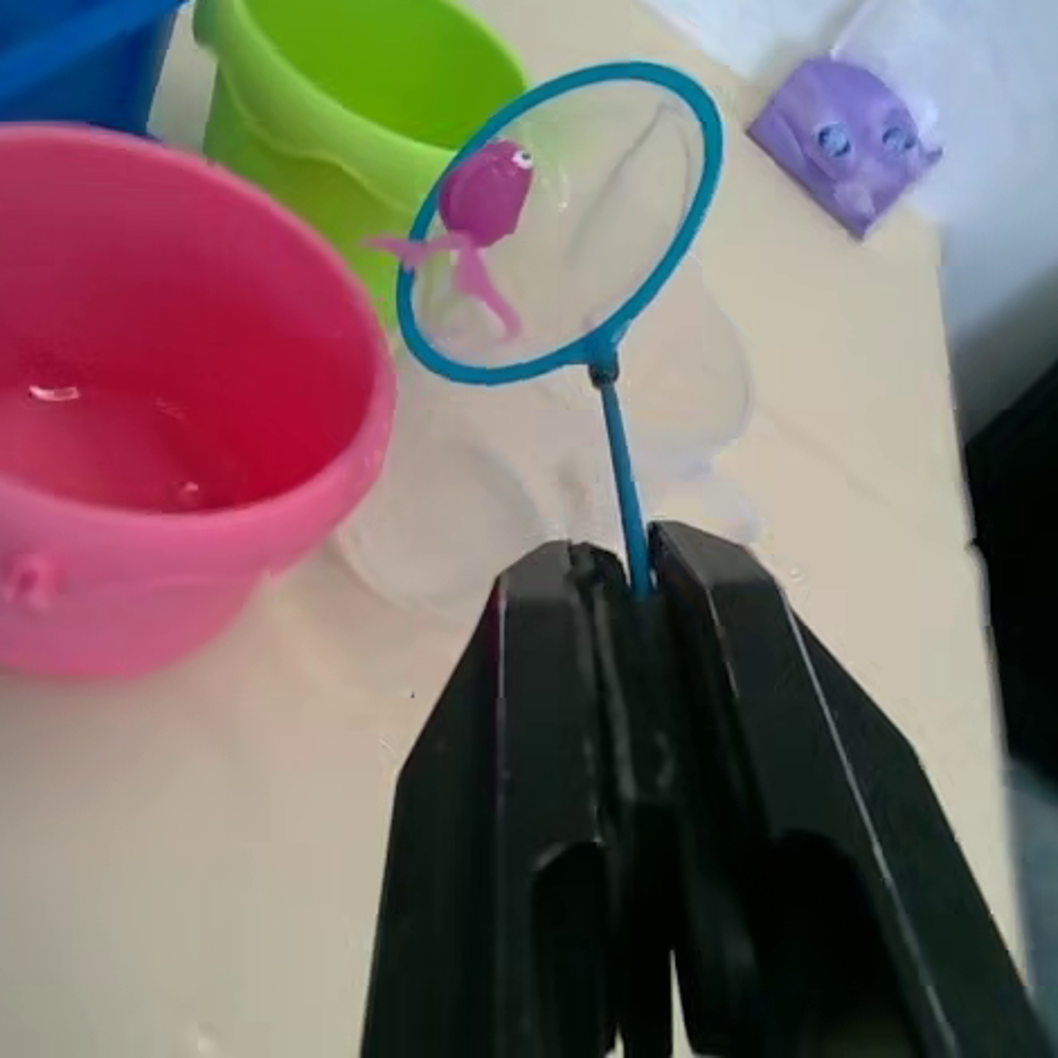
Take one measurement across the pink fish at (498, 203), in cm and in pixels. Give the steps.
Real span: about 2.8 cm
Opposite edges: (455, 269), (530, 156)
Apparent span = sqrt((530 - 455)^2 + (269 - 156)^2) = 136 px
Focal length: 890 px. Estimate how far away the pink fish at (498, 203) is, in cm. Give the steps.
Distance from the camera = focal length * real span / apparent span = 890 * 2.8 / 136 = 18.3 cm
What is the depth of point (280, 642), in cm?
25.5
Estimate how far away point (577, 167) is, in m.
0.18
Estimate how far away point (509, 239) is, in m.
0.18
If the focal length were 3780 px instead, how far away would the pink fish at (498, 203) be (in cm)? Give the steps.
Distance from the camera = focal length * real span / apparent span = 3780 * 2.8 / 136 = 77.8 cm
